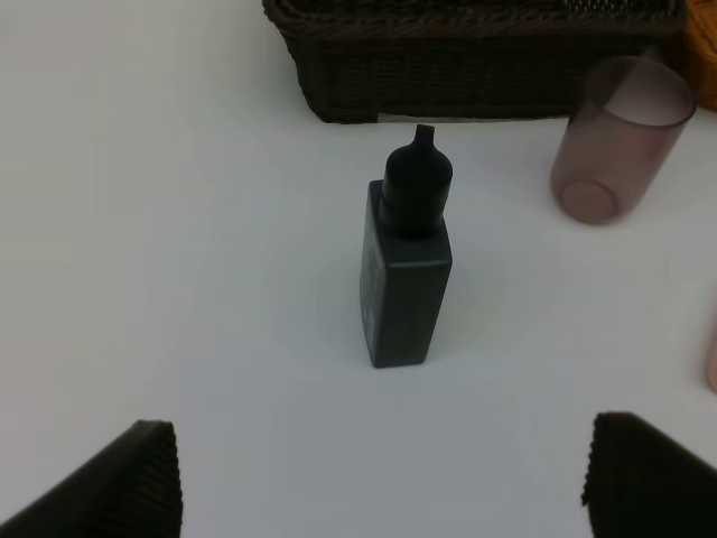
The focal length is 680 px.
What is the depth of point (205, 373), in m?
0.404
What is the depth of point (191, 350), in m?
0.413
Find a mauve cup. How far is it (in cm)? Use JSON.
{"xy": [618, 139], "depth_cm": 42.7}
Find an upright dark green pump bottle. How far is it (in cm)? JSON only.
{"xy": [406, 263], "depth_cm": 32.9}
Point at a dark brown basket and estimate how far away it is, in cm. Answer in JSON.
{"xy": [471, 67], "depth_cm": 49.7}
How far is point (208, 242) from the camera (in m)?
0.464
